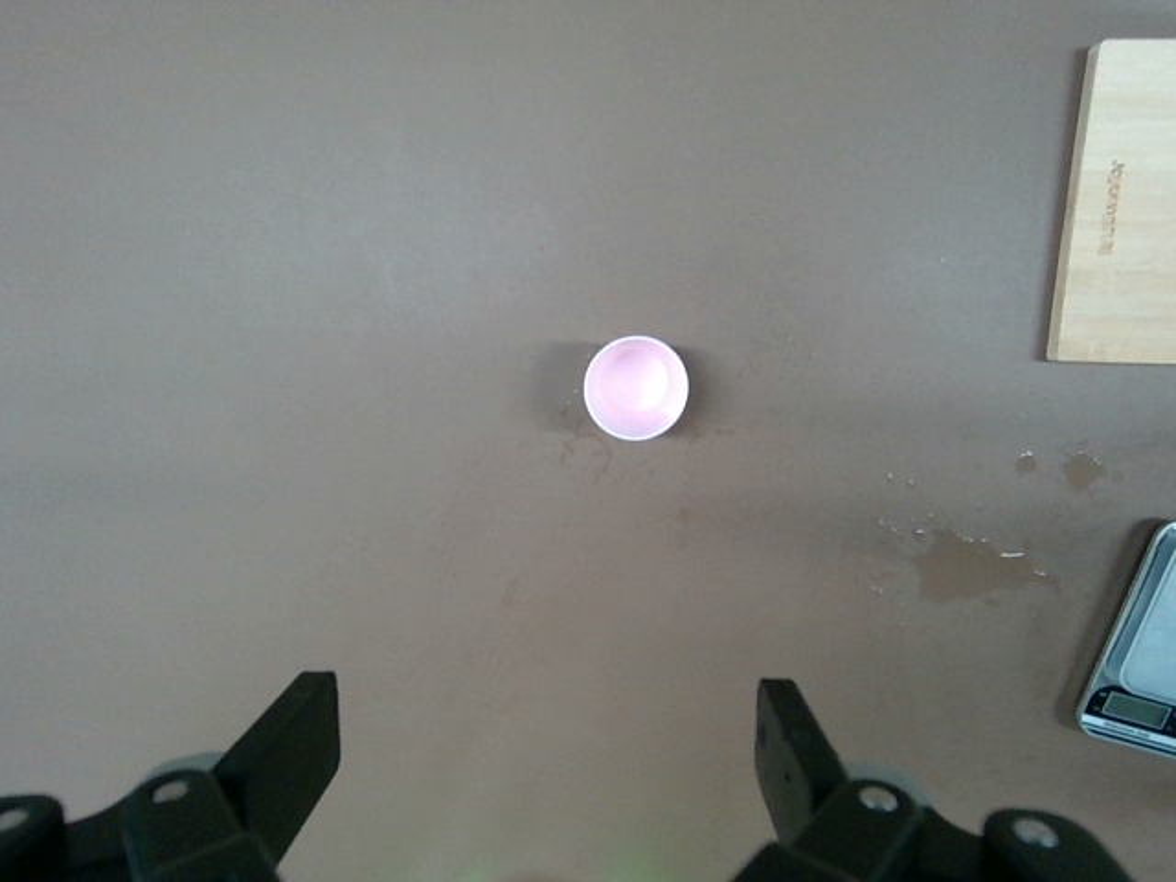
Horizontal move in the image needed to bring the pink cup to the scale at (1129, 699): right.
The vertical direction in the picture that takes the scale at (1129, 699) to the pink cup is up.
